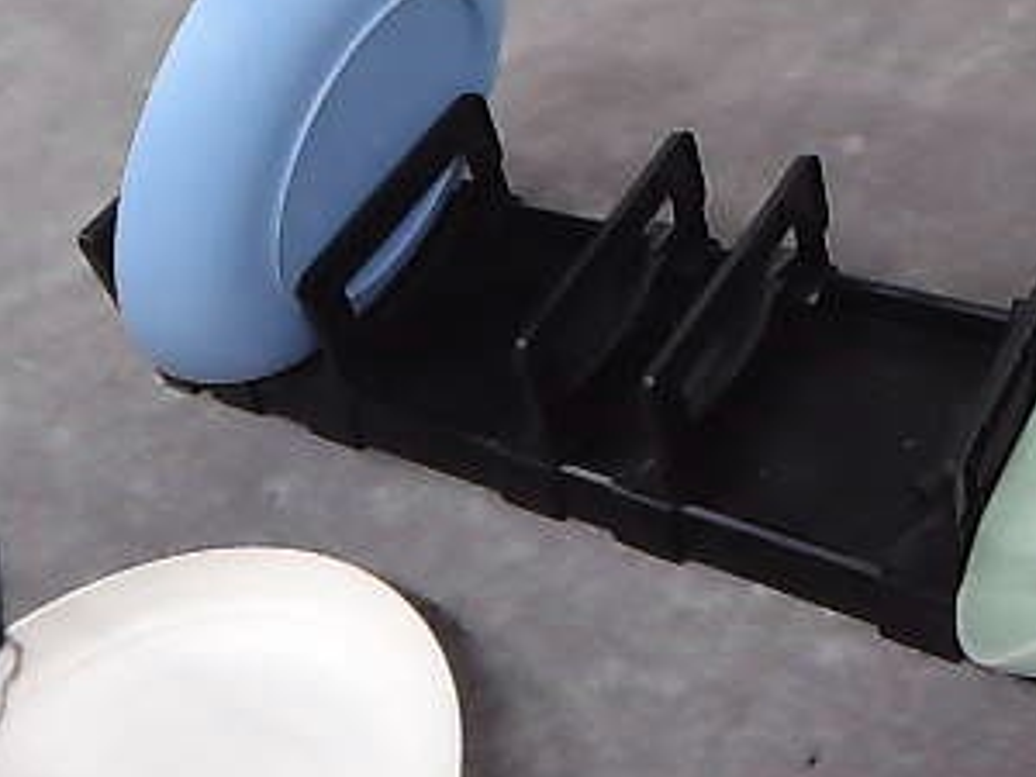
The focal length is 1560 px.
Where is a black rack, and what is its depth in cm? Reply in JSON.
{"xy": [782, 419], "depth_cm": 50.4}
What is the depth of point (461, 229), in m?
0.59
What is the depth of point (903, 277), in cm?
54.5
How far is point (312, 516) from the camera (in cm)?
53.6
